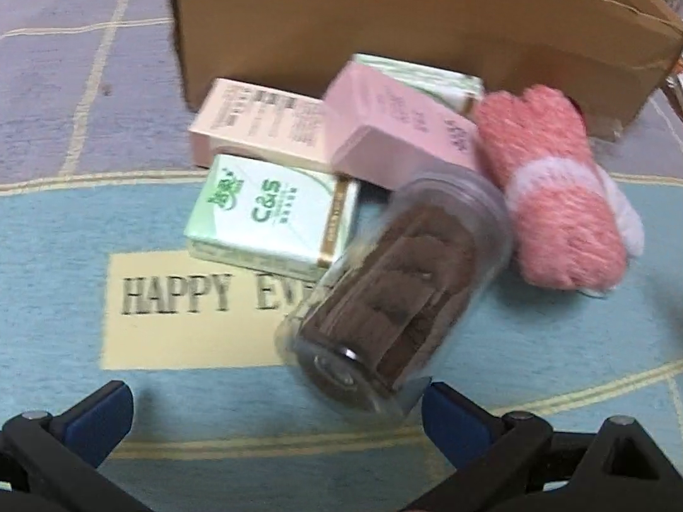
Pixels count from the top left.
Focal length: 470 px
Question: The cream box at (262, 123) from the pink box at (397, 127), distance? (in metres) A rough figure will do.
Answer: 0.06

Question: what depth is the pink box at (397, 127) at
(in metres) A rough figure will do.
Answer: 0.17

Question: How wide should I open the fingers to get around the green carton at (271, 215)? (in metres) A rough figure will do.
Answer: 0.06

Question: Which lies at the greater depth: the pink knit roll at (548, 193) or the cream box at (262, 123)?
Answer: cream box

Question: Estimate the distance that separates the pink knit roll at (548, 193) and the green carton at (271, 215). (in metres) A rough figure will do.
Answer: 0.10

